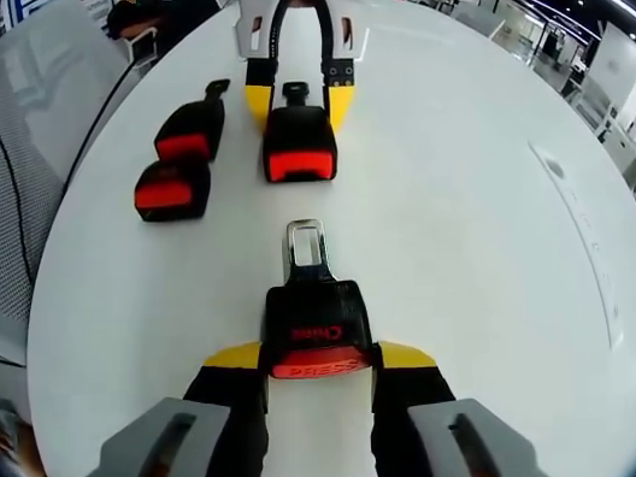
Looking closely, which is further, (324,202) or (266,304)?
(324,202)

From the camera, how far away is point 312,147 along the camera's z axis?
164 mm

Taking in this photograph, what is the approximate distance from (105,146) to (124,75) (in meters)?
0.17

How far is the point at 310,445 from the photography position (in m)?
0.10

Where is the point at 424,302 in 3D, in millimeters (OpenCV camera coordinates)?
(67, 40, 147)

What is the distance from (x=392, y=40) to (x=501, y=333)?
0.54m

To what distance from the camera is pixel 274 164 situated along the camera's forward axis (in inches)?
6.50

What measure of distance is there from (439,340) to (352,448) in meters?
0.08

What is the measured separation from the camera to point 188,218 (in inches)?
6.54

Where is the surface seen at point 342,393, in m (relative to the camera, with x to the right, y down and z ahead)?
(0.014, 0.083, 0.119)

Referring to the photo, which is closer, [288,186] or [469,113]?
[288,186]

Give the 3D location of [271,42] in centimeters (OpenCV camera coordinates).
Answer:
(-3.4, -14.7, 14.8)

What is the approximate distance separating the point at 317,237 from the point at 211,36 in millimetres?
570

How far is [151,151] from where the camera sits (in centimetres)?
20.2

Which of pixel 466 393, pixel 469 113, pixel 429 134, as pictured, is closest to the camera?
pixel 466 393

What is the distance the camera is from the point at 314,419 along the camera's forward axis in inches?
4.34

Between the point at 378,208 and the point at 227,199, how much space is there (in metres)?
0.11

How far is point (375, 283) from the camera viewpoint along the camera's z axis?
152 millimetres

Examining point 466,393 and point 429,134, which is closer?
point 466,393

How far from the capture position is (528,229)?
0.605 ft

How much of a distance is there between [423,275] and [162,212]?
0.593 ft

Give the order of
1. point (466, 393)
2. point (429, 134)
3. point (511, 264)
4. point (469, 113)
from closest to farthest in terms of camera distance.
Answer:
point (466, 393), point (511, 264), point (429, 134), point (469, 113)

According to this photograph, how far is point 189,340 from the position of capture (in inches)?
4.96
